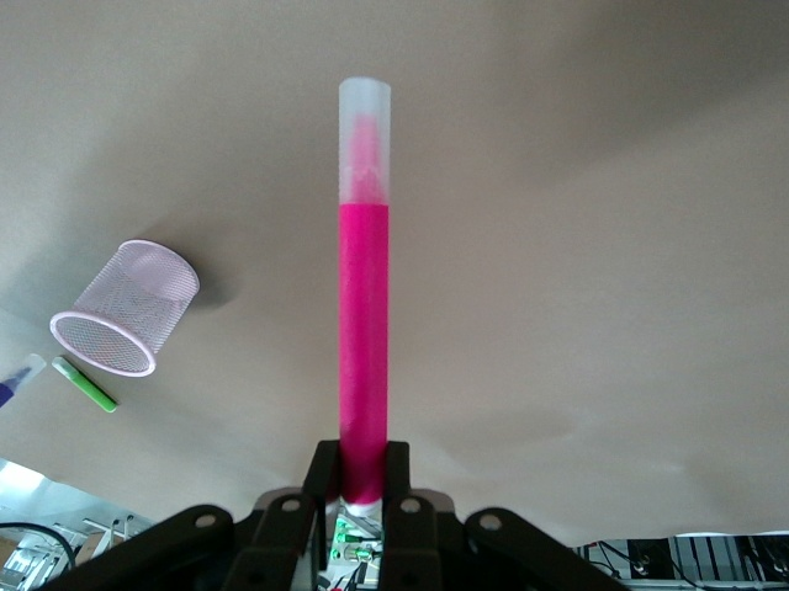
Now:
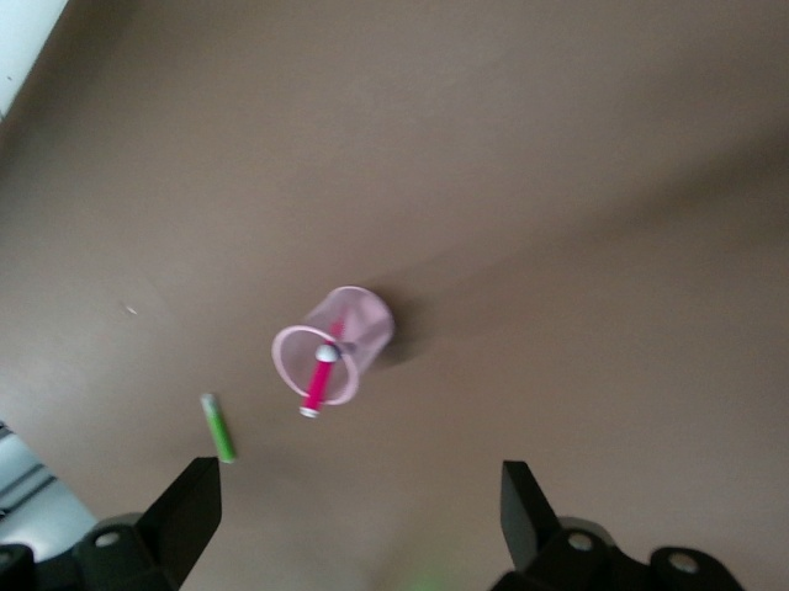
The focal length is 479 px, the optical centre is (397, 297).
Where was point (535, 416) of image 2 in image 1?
hidden
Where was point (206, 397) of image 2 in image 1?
[56, 360]
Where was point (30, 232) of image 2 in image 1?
out of view
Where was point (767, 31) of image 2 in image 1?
out of view
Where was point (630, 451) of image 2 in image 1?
[459, 352]
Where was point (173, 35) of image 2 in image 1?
out of view
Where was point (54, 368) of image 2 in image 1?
out of view
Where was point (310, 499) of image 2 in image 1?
[203, 426]
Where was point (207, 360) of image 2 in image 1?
[36, 328]
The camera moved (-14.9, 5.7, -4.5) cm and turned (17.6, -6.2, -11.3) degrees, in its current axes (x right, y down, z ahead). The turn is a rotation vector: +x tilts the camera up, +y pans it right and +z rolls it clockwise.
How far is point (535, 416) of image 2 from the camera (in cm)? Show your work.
Match in image 1: hidden, so can't triangulate
Depth: about 50.2 cm
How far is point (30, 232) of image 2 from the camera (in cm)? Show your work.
Match in image 1: out of view, so can't triangulate
Depth: about 71.2 cm
